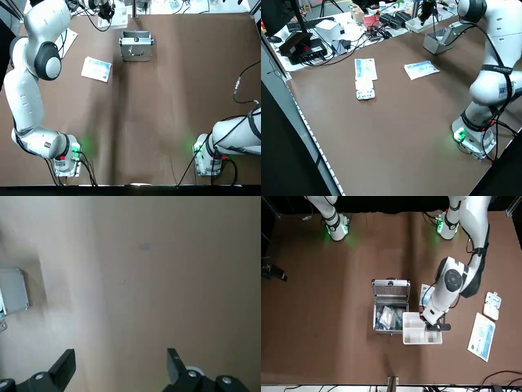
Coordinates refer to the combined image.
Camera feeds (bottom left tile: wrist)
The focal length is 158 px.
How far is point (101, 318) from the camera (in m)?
0.623
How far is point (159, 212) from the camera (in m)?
0.547
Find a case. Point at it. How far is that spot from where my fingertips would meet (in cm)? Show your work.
Where the fingertips would meet: pixel (122, 349), depth ≈ 15.6 cm
Case: pixel (12, 292), depth ≈ 55.3 cm
Ahead = object depth − fingertip depth = 55.3 − 15.6 = 39.7 cm
Right of the fingertips ≈ -41.0 cm
Down from the fingertips ≈ -6.4 cm
Total distance = √(ahead² + right² + down²) = √(39.7² + (-41.0)² + (-6.4)²) = 57.4 cm
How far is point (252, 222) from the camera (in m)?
0.532
